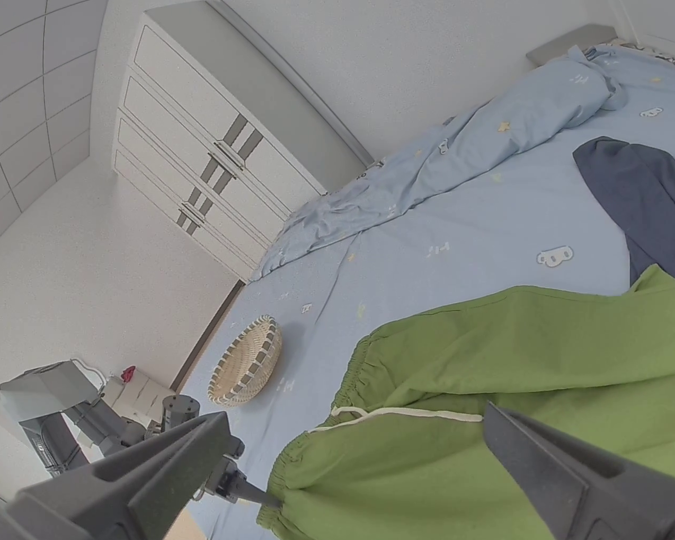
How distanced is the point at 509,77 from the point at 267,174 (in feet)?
4.75

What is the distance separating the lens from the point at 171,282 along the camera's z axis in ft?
9.57

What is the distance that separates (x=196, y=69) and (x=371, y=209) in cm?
125.0

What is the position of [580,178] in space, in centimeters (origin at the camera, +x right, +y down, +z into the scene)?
(41.1, -16.0, 35.5)

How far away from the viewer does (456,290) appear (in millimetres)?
417

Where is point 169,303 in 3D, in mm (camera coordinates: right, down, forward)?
(-1944, 372, 2891)

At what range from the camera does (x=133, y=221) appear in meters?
2.66

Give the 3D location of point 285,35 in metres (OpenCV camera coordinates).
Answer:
(-0.324, -1.414, 1.355)

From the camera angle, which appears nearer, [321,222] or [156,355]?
[321,222]

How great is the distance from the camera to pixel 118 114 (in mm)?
1498

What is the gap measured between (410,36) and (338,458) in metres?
1.74

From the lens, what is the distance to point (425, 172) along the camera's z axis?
69.8cm

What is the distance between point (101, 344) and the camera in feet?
7.67

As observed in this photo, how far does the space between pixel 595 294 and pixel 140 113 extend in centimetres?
228.8

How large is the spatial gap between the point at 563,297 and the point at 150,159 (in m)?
2.42

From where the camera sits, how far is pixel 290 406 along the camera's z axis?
0.51 m

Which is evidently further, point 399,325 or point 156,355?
point 156,355

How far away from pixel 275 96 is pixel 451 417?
68.20 inches

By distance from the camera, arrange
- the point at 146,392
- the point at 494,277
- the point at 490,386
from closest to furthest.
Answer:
1. the point at 490,386
2. the point at 494,277
3. the point at 146,392

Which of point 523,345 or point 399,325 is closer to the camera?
point 523,345

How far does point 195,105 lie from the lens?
1.33 metres

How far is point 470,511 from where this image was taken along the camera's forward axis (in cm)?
18.0

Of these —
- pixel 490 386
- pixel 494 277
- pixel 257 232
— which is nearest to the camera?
pixel 490 386
